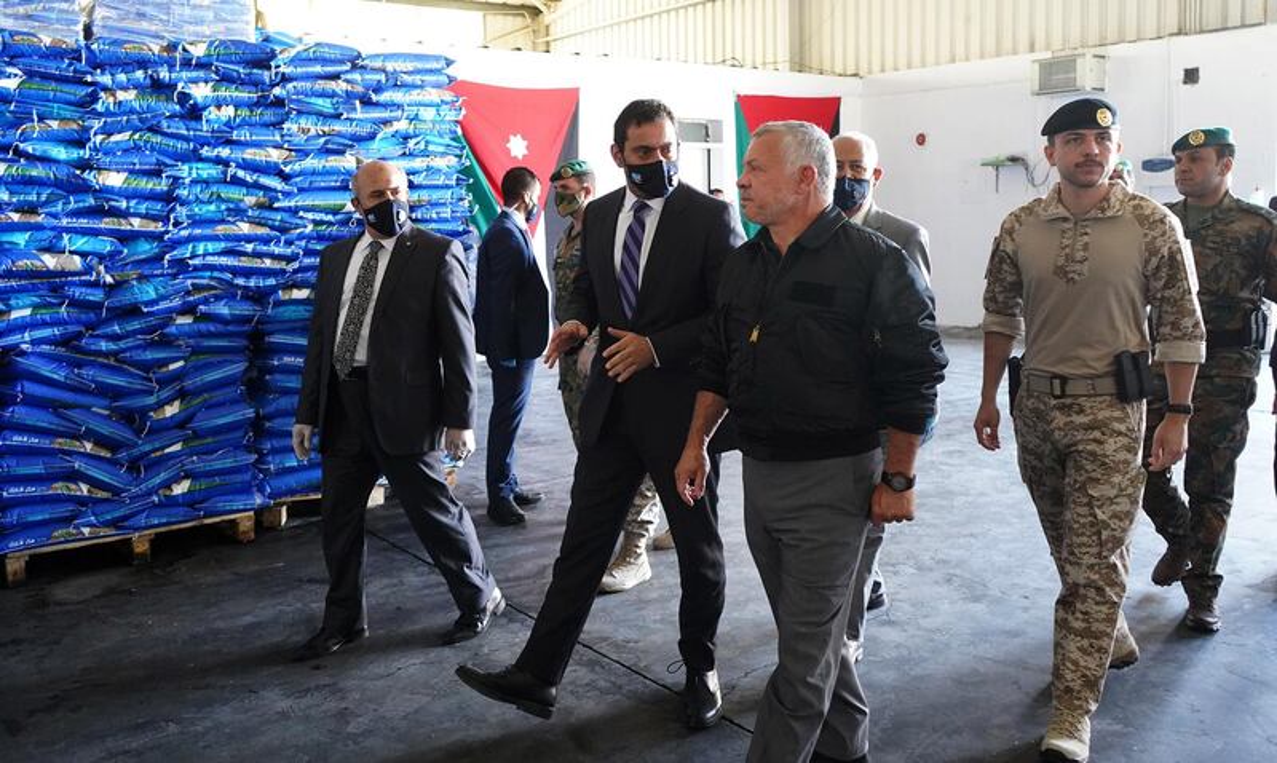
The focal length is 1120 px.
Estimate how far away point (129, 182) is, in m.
4.898
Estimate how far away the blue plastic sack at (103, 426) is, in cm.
485.9
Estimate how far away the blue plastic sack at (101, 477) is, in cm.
487.5
